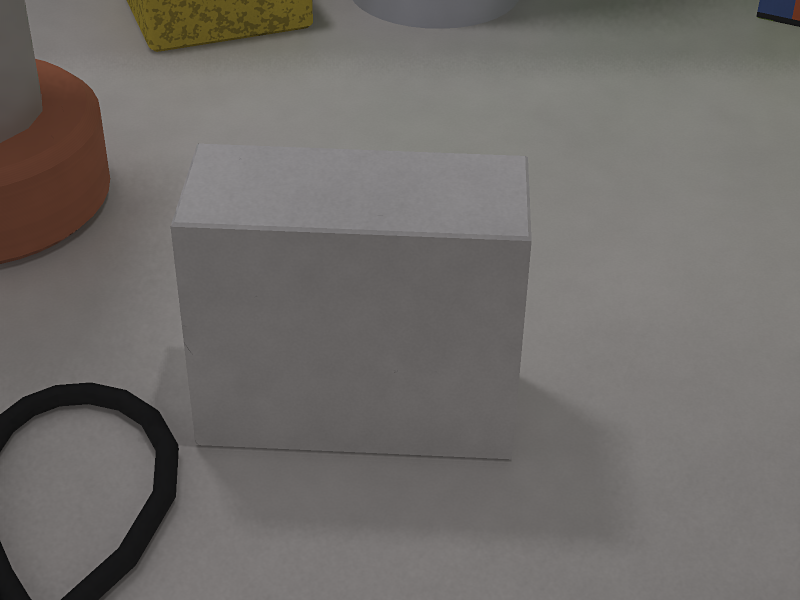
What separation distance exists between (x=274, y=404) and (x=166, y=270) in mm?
93

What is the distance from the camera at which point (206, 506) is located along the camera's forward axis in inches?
13.78

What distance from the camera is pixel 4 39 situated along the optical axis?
0.408m

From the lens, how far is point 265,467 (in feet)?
1.186

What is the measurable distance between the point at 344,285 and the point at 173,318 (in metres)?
0.099

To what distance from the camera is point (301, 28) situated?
1.840 feet

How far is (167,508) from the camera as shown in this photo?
34.5 centimetres

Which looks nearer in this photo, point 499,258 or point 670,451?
point 499,258

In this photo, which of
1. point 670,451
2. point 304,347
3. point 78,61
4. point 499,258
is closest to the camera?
point 499,258

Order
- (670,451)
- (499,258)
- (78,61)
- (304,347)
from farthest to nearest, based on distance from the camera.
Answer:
(78,61)
(670,451)
(304,347)
(499,258)

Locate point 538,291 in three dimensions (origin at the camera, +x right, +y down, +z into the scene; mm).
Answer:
(44, -3, 424)

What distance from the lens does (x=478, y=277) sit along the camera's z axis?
32.6 cm

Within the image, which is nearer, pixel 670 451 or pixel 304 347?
pixel 304 347

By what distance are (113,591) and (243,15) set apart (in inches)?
11.33

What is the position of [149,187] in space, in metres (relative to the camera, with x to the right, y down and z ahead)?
(-0.087, -0.039, 0.467)

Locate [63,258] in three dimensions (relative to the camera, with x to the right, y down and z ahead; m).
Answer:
(-0.109, -0.013, 0.434)

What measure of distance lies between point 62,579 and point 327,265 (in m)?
0.101

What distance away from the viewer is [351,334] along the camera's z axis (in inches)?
13.36

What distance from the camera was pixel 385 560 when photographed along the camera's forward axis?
337 mm

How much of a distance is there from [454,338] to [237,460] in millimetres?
71

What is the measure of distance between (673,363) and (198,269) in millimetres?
149

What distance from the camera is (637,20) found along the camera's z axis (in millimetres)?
572
